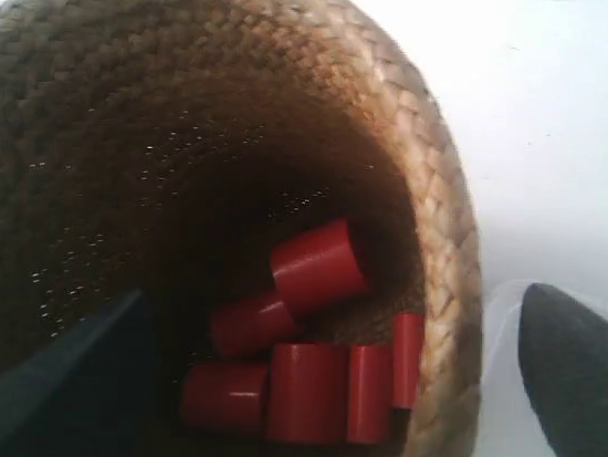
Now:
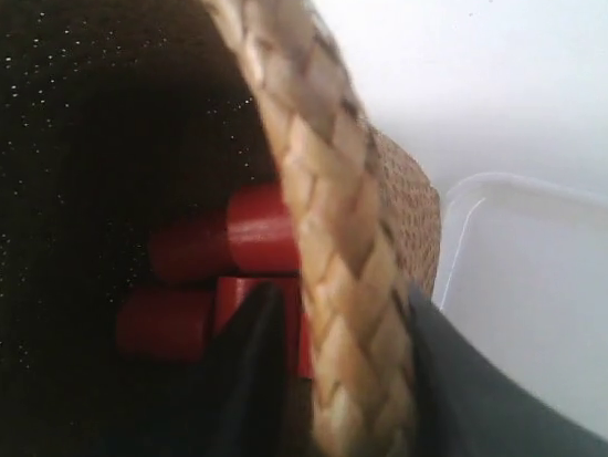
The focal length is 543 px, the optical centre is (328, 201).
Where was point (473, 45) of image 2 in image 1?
[532, 163]
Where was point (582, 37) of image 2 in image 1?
out of view
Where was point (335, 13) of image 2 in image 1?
hidden
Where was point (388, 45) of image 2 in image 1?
hidden
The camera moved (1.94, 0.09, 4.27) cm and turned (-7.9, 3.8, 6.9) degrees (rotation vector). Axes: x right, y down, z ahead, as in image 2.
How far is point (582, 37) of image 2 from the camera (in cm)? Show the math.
In image 1: out of view, so can't triangulate
Depth by eye ≈ 31.4 cm
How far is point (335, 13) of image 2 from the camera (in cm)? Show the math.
In image 1: hidden, so can't triangulate
Depth by eye ≈ 36.0 cm
